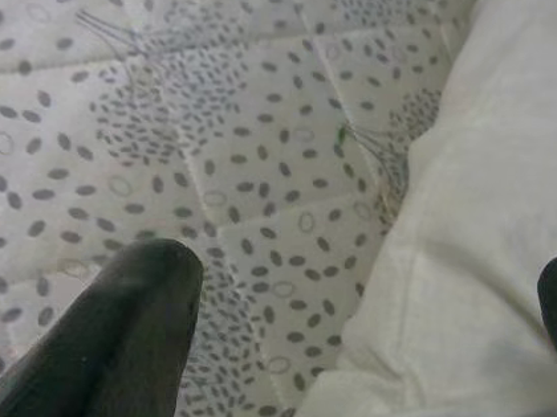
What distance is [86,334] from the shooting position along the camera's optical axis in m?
0.069

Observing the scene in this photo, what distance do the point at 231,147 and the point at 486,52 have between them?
13.6cm

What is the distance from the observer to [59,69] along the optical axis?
0.928ft

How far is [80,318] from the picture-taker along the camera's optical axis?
7.3 cm

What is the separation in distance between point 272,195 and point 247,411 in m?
0.111

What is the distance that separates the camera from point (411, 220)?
183 mm

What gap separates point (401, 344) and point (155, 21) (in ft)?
0.747

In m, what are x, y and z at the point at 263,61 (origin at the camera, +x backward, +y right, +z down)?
(-0.312, -0.008, -0.083)

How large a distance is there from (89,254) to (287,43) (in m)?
0.163

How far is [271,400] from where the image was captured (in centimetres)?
25.9

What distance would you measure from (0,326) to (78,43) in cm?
14.5

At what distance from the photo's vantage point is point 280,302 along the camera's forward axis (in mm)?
275

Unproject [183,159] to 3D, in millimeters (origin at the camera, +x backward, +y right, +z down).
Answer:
(-284, -48, -25)

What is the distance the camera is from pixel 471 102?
21.0 centimetres

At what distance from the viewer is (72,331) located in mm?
70

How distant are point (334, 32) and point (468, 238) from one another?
0.667 ft

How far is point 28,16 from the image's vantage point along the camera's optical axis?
11.32 inches

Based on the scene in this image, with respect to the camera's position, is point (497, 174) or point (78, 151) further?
point (78, 151)

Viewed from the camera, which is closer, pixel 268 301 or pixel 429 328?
pixel 429 328

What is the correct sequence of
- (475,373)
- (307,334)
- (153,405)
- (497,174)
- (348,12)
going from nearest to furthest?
(153,405) → (475,373) → (497,174) → (307,334) → (348,12)

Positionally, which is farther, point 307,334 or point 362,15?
point 362,15

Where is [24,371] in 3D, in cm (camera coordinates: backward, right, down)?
(-6.5, -3.0, 1.9)

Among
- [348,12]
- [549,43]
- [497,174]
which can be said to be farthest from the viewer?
[348,12]
